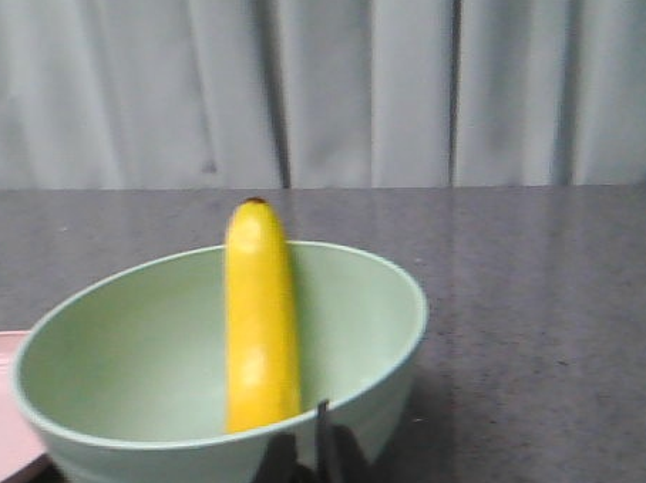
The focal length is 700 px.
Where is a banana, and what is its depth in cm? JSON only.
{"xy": [263, 362], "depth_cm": 37.6}
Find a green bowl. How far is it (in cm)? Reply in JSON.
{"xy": [118, 374], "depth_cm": 40.6}
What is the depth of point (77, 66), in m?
0.862
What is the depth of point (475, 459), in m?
0.383
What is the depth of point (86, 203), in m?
0.883
